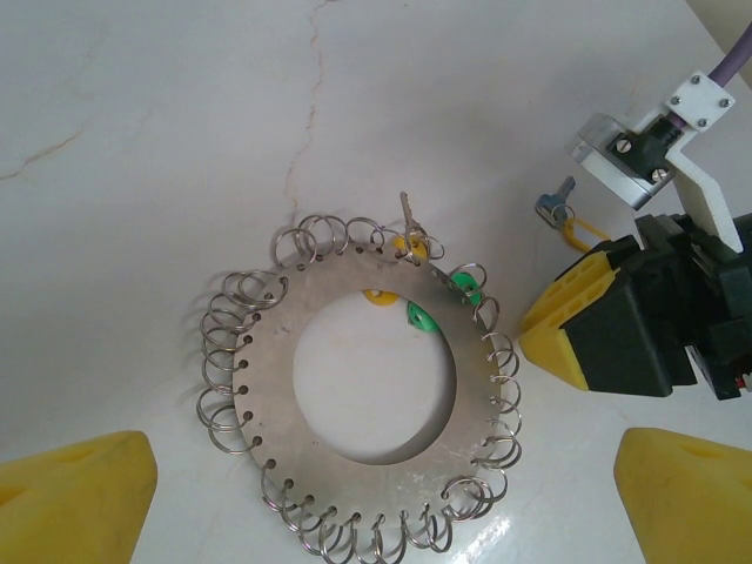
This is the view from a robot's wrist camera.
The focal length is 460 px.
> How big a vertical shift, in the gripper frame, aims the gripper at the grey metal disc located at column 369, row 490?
Down: 103mm
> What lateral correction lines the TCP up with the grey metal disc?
Left: 5mm
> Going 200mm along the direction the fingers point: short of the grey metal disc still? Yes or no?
No
